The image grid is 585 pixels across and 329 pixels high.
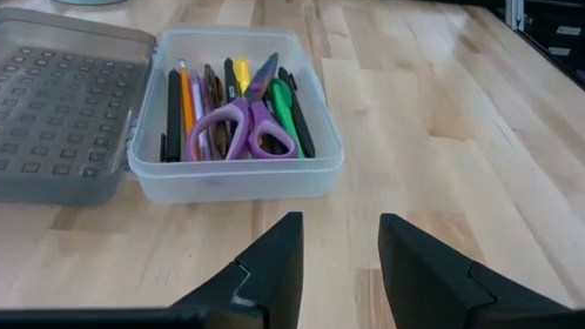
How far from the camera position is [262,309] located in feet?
0.189

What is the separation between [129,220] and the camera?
237 millimetres

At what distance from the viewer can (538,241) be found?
25.6cm

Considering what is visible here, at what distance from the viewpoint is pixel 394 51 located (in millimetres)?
484

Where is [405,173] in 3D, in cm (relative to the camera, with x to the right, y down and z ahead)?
(8.9, 0.7, 29.6)

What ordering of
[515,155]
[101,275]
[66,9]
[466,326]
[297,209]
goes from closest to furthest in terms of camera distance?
[466,326]
[101,275]
[297,209]
[515,155]
[66,9]

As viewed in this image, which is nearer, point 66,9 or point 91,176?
point 91,176

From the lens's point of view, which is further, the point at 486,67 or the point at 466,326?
the point at 486,67

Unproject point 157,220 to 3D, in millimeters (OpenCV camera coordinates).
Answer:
(-83, 35, 240)

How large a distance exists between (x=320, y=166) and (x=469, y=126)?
0.198 meters

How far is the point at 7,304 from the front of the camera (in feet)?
0.632

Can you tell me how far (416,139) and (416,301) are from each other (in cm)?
27.5

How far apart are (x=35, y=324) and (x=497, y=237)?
0.275m

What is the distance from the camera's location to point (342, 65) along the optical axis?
0.437 m

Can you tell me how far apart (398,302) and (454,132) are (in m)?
0.295

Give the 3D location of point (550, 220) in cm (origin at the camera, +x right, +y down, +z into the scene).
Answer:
(19.0, 4.1, 27.0)

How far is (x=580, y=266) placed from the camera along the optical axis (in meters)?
0.244

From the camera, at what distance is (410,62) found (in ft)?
1.512

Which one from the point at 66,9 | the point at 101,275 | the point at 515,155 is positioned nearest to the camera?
the point at 101,275

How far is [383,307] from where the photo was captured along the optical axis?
0.700 ft

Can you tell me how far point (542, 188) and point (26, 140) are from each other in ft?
1.259

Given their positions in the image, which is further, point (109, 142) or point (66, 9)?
point (66, 9)

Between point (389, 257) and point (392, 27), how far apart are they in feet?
1.703
